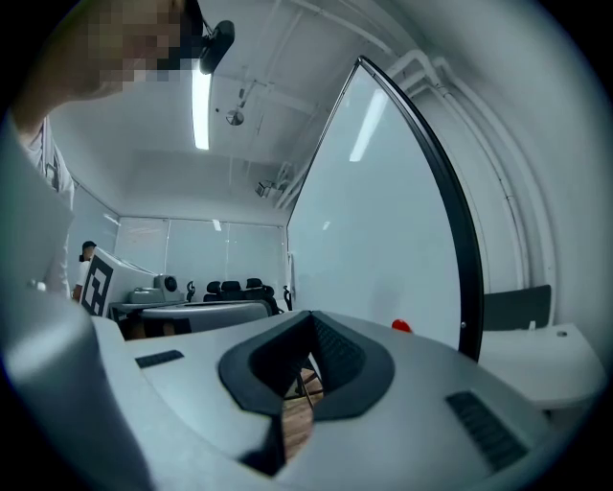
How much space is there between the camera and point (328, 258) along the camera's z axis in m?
0.427

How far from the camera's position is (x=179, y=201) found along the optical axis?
89.71 inches

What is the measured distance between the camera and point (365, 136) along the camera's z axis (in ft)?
0.726

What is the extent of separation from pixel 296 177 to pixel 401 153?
2361 millimetres

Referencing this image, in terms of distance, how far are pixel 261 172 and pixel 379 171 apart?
366.3 centimetres

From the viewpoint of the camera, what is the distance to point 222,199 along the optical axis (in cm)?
272.9

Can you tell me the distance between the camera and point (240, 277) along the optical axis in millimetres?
2600

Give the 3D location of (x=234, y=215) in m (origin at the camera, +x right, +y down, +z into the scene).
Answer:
(-1.580, -0.590, 2.800)

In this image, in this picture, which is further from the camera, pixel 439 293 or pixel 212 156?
pixel 212 156

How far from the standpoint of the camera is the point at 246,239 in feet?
9.279

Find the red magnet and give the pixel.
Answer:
(401, 327)

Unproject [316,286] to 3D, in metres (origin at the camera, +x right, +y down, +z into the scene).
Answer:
(0.026, 0.163, 0.539)

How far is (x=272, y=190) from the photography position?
3018mm

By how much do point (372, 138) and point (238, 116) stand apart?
1.714m

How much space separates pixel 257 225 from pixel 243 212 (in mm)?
412

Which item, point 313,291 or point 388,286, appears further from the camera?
point 313,291

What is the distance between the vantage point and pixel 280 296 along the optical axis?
2869mm
